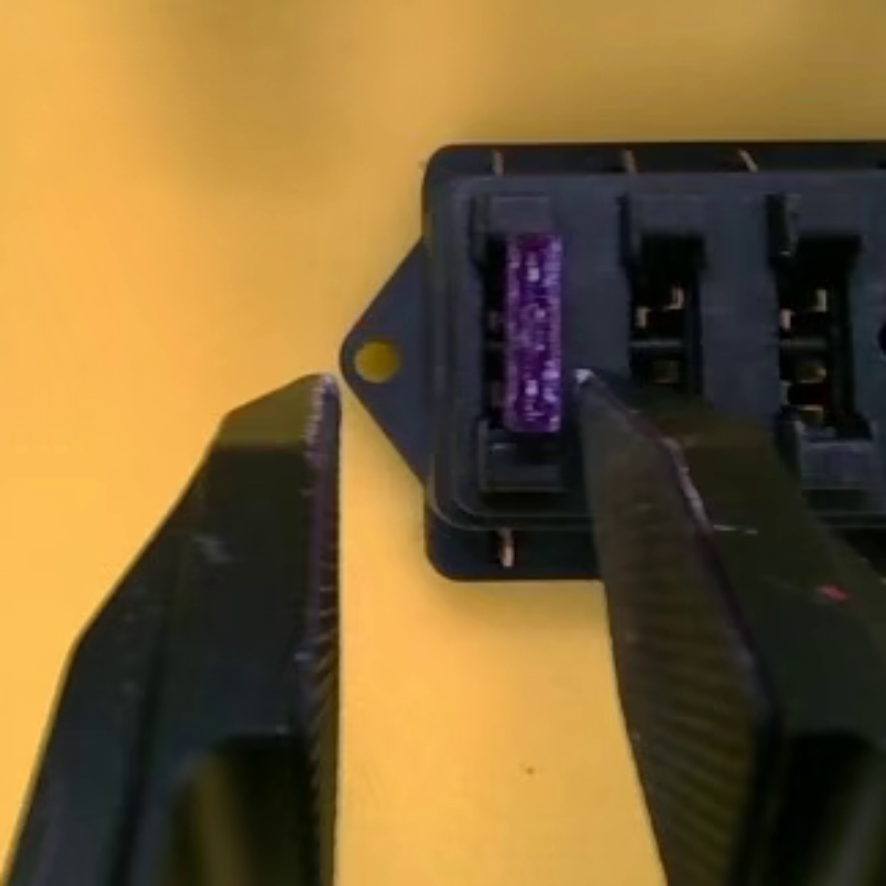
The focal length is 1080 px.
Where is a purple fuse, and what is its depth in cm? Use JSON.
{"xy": [531, 334], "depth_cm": 11.3}
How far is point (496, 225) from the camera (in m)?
0.12
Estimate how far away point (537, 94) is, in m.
0.14
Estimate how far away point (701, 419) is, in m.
0.08
